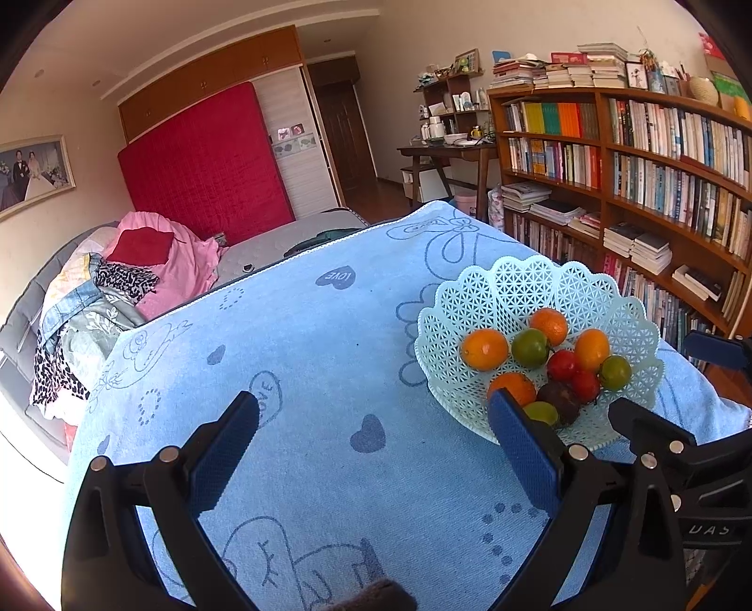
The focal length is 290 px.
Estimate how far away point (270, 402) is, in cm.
28.2
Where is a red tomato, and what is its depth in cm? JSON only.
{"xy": [562, 365], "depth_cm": 20.0}
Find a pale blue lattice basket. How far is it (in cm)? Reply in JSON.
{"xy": [499, 298], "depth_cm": 28.7}
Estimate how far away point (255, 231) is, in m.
2.90
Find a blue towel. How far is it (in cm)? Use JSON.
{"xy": [356, 482], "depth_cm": 19.9}
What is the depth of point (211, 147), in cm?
236.3
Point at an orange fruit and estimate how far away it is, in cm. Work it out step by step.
Pixel: (484, 348)
Endpoints: (484, 328), (484, 371)
Apparent size = 371 - 328 = 43 px
Real size ~ 3.7 cm
Distance = focal length * real size / apparent size = 290 * 3.7 / 43 = 25.0 cm
